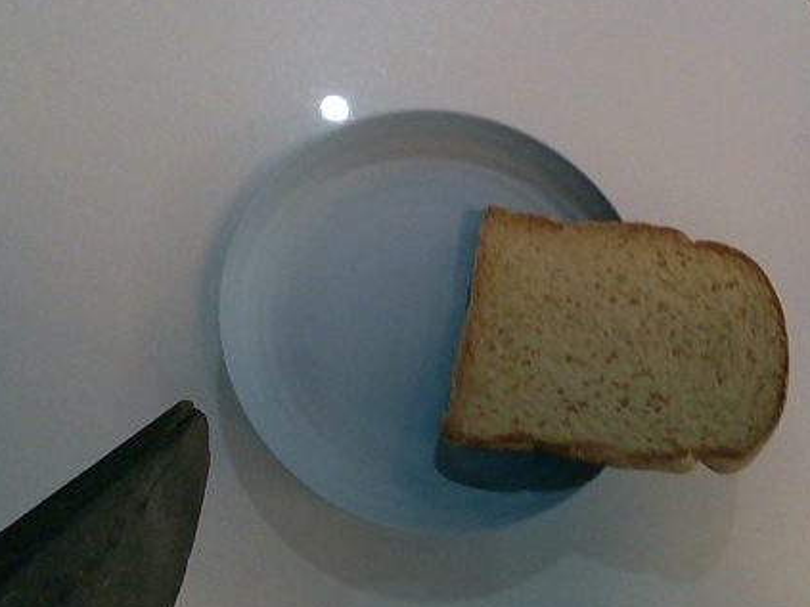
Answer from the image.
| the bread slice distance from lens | 33.0 centimetres |
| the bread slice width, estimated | 13.7 centimetres |
